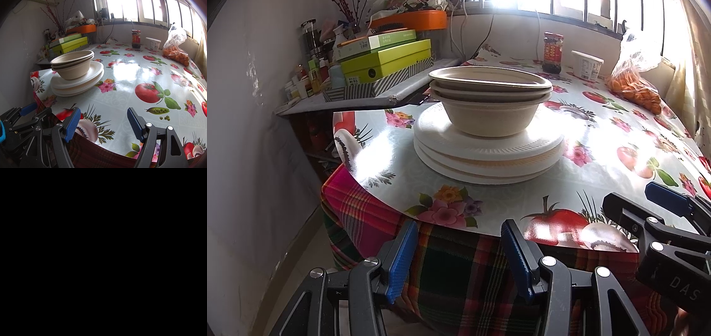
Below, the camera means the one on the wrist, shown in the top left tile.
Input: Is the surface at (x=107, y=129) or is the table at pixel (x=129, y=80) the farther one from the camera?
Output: the table at pixel (x=129, y=80)
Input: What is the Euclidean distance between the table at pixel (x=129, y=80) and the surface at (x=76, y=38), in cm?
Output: about 59.0 cm
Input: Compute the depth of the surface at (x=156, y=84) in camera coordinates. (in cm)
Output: about 18.6 cm
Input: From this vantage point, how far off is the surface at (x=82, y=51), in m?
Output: about 0.253 m
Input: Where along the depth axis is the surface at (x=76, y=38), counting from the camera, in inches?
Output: about 21.2 in
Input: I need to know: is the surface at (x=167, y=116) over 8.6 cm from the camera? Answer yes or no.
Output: yes
